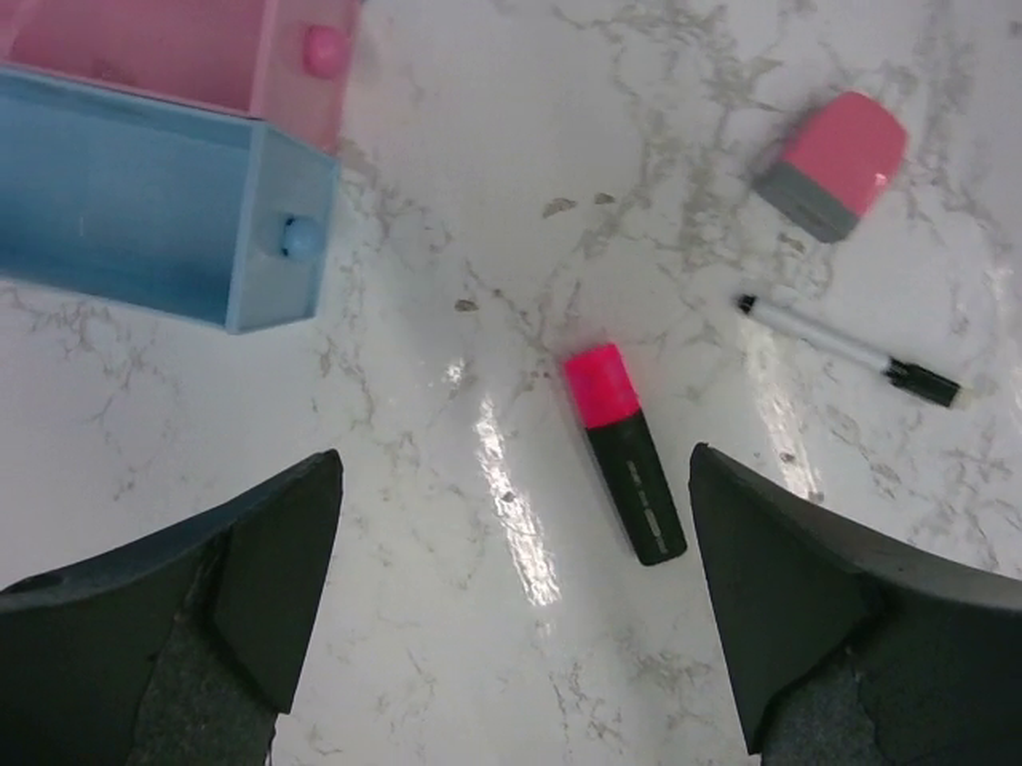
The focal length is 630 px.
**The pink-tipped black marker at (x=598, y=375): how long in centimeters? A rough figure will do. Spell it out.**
ten centimetres

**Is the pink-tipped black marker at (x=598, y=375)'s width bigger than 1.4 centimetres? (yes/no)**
yes

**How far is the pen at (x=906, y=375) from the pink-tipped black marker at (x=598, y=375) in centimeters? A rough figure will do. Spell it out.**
fourteen centimetres

